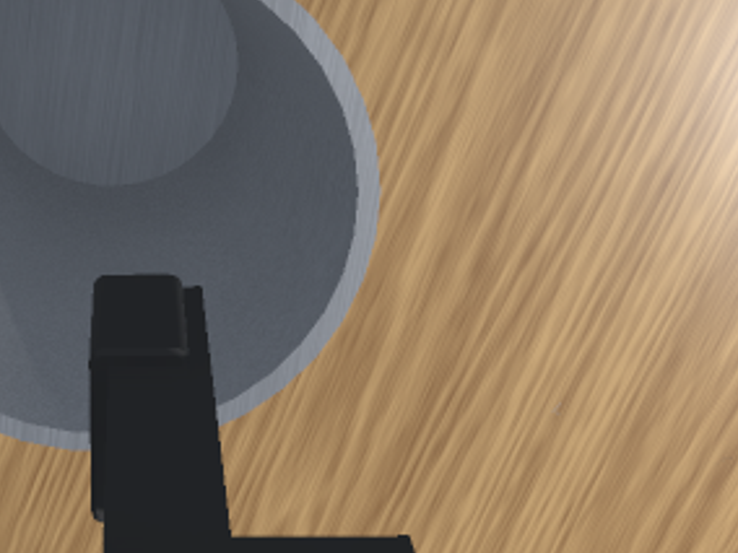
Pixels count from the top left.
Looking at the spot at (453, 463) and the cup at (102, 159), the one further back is the spot at (453, 463).
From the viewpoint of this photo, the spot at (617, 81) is 0.27 metres away.
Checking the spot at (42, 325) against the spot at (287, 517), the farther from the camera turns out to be the spot at (287, 517).
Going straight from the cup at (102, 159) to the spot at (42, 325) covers 0.05 metres.
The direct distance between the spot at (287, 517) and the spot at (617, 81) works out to 0.11 metres.
